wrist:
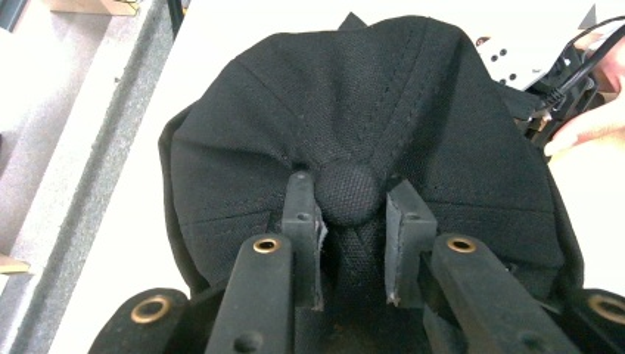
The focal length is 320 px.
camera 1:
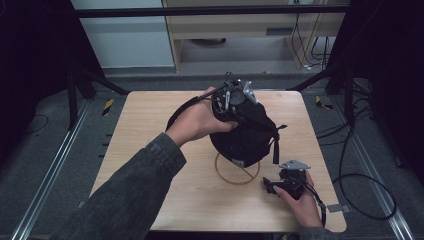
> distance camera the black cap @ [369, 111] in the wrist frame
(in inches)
4.3 in
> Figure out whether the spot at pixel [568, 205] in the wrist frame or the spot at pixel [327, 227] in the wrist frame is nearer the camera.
The spot at pixel [327, 227] in the wrist frame
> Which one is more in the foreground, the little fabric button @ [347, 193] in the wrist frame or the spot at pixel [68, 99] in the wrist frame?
The little fabric button @ [347, 193] in the wrist frame
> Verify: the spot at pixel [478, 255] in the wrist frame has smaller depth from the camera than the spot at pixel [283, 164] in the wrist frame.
Yes
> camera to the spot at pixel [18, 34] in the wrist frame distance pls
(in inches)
43.5 in
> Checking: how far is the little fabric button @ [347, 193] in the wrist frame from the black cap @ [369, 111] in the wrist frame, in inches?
1.3 in
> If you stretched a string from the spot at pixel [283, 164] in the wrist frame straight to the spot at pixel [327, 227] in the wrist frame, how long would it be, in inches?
1.2 in
